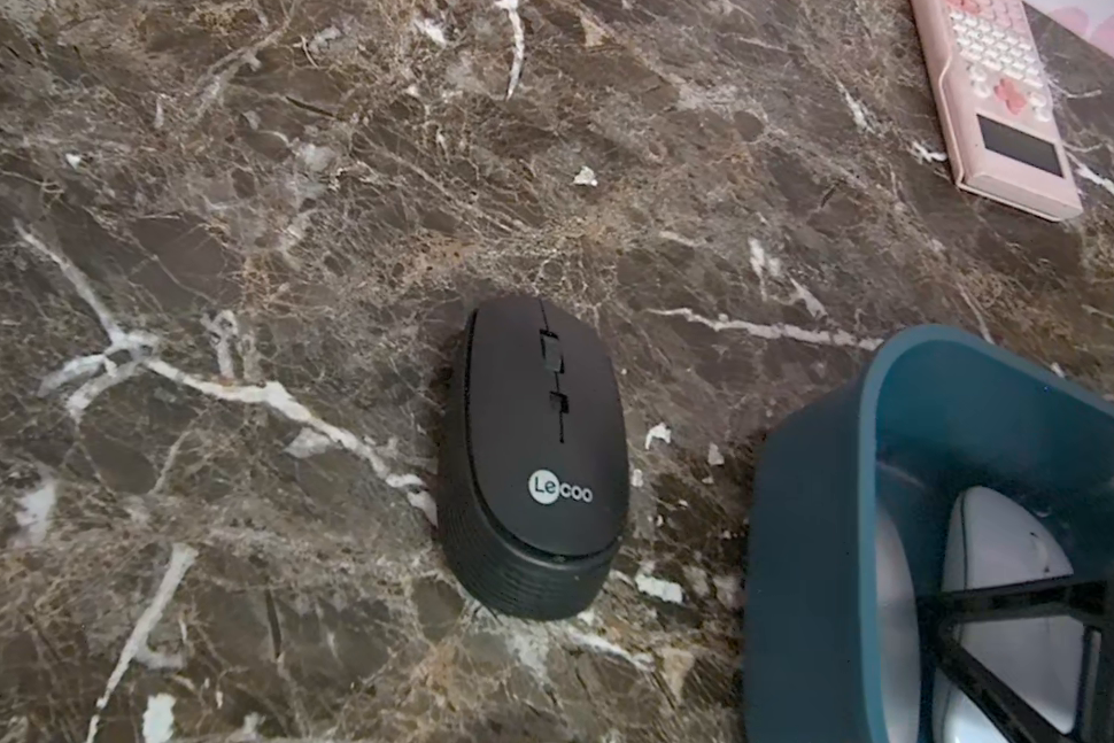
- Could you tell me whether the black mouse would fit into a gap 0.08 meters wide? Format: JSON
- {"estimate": true}
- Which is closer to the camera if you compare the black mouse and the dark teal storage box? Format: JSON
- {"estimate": "black mouse"}
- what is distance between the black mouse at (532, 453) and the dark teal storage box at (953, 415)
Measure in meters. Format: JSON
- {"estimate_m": 0.171}
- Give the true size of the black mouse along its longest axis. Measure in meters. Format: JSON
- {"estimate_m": 0.095}
